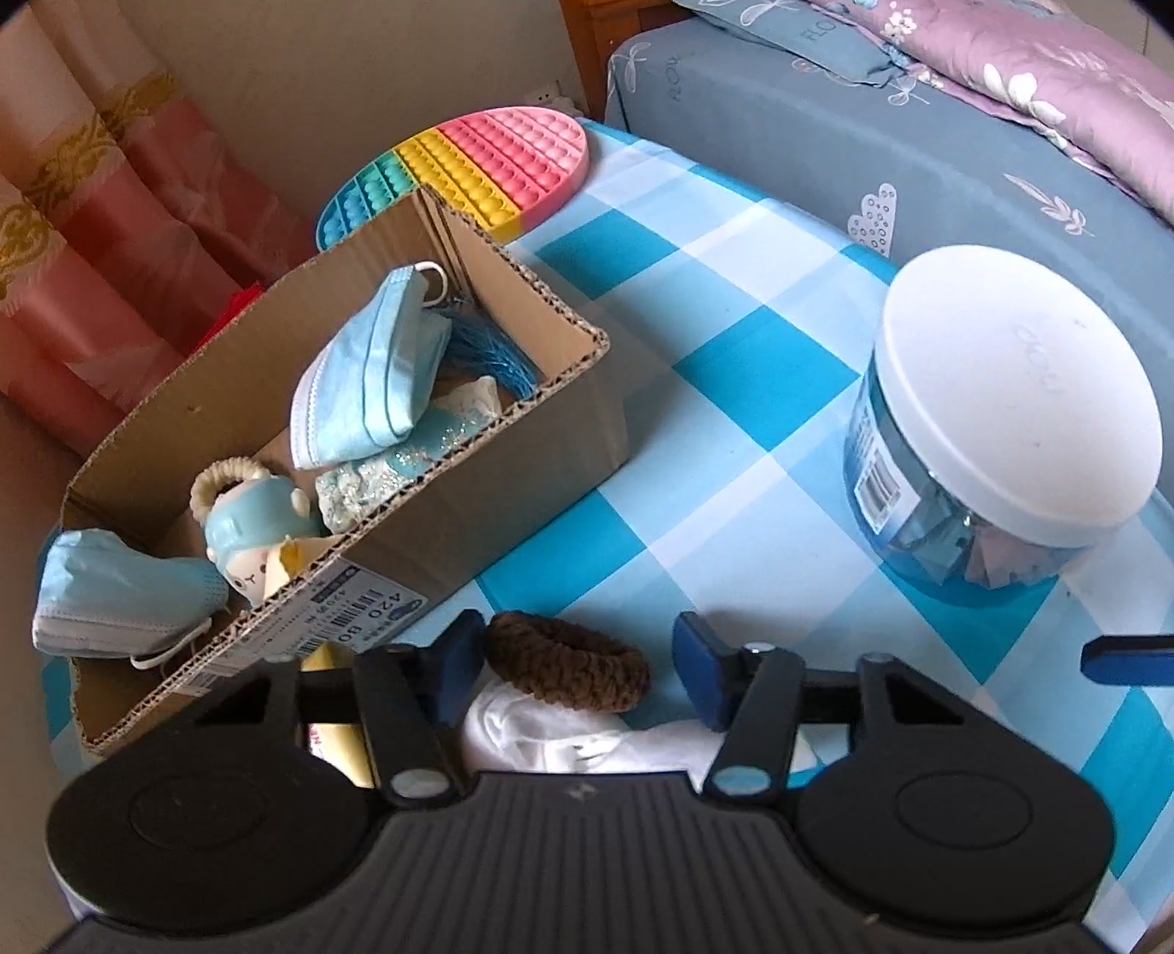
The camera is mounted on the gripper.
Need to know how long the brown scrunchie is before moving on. 1.7 in
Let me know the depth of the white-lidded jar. 4.0 in
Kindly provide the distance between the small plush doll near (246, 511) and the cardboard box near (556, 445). 4.5 in
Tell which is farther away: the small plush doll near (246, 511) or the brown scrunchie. the small plush doll
